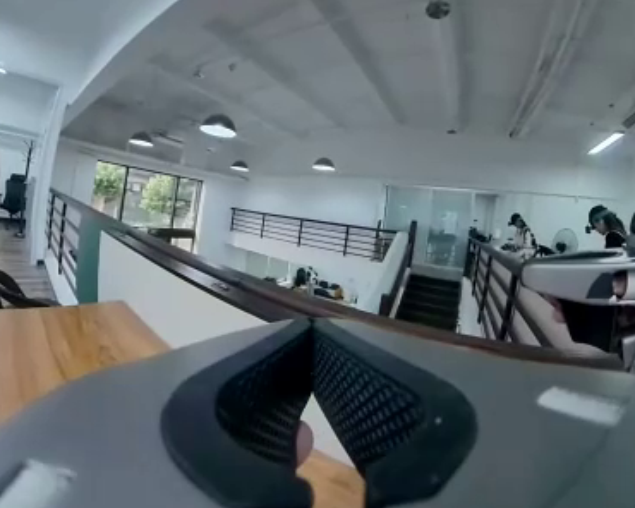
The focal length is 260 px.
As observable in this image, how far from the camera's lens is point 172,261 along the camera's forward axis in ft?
2.401

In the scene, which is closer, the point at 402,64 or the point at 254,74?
the point at 402,64

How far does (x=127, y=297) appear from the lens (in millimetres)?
835

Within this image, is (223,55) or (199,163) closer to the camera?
(223,55)

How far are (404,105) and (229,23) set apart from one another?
3.607 metres

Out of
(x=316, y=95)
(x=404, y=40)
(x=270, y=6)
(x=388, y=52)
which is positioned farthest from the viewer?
(x=316, y=95)

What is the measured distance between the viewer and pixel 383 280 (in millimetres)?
4404

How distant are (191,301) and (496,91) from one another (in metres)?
5.139

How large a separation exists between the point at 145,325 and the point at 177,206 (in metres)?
6.483

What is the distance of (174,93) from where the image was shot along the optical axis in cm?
408.5

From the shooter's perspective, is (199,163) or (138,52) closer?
(138,52)

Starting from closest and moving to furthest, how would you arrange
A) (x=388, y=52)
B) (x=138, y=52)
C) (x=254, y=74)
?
(x=138, y=52) < (x=388, y=52) < (x=254, y=74)

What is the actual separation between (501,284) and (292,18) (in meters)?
3.734

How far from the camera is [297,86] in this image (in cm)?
408.8

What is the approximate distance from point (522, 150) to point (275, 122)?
5.835 meters

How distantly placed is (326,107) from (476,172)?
11.913 feet

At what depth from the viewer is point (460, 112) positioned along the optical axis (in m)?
4.320

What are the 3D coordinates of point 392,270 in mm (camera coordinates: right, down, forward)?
(1369, 322, 4763)

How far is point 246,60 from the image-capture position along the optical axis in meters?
3.211

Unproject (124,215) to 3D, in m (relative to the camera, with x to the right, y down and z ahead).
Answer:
(-4.609, -0.734, 5.276)

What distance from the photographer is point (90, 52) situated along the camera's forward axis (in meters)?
2.045

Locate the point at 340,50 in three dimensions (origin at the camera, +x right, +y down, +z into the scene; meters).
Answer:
(0.365, -2.894, 2.985)

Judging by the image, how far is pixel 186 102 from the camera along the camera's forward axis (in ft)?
14.644
